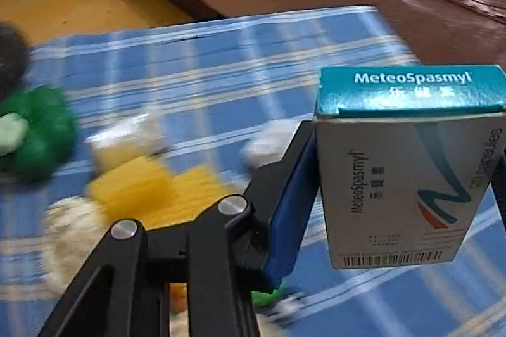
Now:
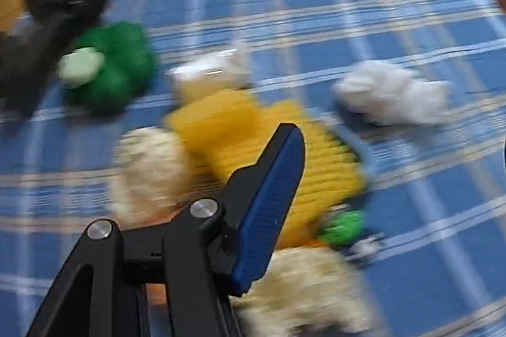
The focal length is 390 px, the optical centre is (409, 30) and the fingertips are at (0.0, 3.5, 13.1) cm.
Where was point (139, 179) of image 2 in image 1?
[67, 249]
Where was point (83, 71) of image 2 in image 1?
[8, 140]
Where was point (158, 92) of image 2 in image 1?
[80, 158]
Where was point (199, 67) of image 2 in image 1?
[116, 133]
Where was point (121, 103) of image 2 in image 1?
[46, 170]
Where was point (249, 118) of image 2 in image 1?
[163, 188]
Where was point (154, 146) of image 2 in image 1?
[78, 217]
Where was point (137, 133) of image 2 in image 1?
[62, 204]
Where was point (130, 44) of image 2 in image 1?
[50, 109]
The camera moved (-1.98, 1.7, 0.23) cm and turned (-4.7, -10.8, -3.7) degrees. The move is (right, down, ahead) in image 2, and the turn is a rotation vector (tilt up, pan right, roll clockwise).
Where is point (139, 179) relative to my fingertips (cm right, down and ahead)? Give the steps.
In image 1: (67, 249)
Lens distortion: too large to triangulate
Depth by eye ≈ 17.0 cm
Right of the camera ≈ -15.3 cm
Down from the camera ≈ 8.4 cm
Offset = (right, down, depth) − fingertips = (-15.3, 8.4, 17.0) − (0.0, 3.5, 13.1) = (-15.3, 4.9, 3.9) cm
Is that point where the fingertips would close? no
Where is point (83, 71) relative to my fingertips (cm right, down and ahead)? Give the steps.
In image 1: (8, 140)
Lens distortion: too large to triangulate
Depth by eye ≈ 21.7 cm
Right of the camera ≈ -24.7 cm
Down from the camera ≈ 3.1 cm
Offset = (right, down, depth) − fingertips = (-24.7, 3.1, 21.7) − (0.0, 3.5, 13.1) = (-24.7, -0.4, 8.6) cm
Is that point where the fingertips would close? no
